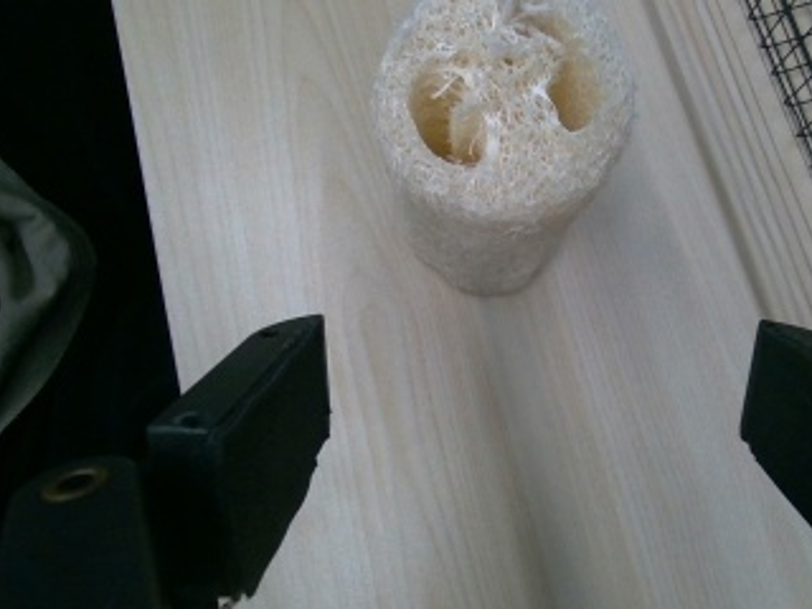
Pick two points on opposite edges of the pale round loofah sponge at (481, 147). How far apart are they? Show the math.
Actual size: about 5.5 cm
Edges: (384, 147), (620, 147)
Size in the image = 620 - 384 = 236 px
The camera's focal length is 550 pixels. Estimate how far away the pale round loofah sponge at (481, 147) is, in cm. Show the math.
Distance from the camera = focal length * actual size / size in the image = 550 * 5.5 / 236 = 12.8 cm
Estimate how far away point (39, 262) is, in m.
0.287
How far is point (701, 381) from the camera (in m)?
0.194
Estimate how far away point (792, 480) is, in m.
0.086
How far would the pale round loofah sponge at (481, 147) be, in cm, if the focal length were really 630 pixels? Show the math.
Distance from the camera = focal length * actual size / size in the image = 630 * 5.5 / 236 = 14.7 cm
